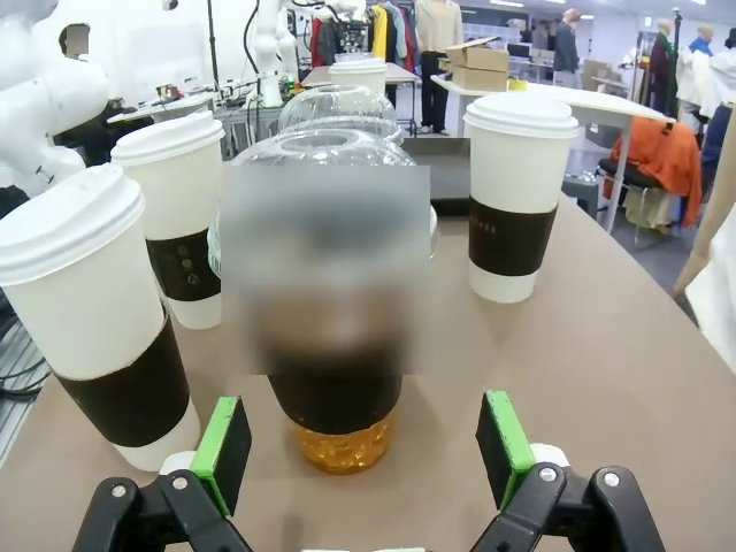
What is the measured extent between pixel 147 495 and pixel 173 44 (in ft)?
8.37

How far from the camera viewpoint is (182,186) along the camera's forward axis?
25.8 cm

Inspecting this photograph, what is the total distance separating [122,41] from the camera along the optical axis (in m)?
1.80

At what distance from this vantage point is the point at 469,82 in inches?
58.47

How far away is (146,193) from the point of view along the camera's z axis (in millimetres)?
252

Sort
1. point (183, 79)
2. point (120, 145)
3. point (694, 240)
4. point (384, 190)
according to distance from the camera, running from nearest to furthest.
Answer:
point (384, 190)
point (120, 145)
point (183, 79)
point (694, 240)

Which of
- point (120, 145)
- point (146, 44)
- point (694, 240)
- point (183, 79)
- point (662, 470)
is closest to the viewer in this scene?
point (662, 470)

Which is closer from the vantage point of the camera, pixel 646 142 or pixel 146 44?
pixel 146 44

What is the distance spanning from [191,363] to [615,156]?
9.462ft

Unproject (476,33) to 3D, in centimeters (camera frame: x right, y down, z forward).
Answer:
(165.9, -389.2, 542.6)

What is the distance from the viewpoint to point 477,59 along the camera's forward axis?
1.43 metres

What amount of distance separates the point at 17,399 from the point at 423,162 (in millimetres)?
741

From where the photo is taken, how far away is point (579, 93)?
1781 mm

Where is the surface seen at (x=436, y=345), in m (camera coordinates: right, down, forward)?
(0.051, 0.044, 0.312)

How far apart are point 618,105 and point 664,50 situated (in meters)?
2.48

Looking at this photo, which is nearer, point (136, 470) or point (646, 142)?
point (136, 470)

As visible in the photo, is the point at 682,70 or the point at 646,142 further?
the point at 682,70

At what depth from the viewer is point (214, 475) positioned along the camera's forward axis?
0.09 meters

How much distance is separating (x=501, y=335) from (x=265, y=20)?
7.671 feet

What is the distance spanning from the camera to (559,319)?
330mm

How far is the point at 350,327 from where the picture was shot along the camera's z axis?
141mm

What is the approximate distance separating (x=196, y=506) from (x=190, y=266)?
245 mm

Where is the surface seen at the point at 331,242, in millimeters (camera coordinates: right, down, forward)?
(-11, -14, 128)
